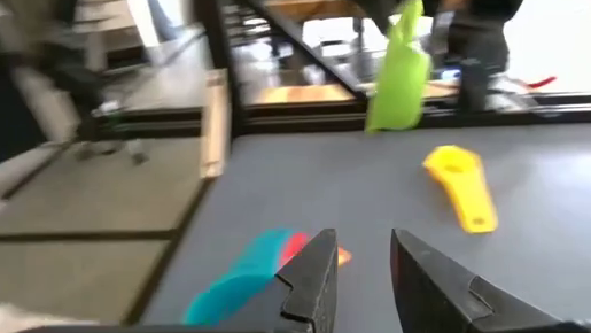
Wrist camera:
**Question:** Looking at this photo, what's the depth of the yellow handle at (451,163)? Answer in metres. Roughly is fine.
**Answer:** about 0.45 metres

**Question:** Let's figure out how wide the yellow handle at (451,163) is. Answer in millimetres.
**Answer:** about 48 millimetres

